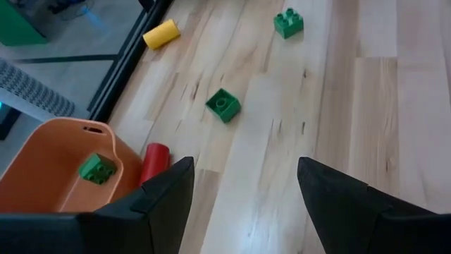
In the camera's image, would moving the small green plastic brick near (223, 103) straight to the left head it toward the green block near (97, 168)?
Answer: yes
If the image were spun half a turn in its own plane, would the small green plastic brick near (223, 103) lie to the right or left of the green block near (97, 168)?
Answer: left
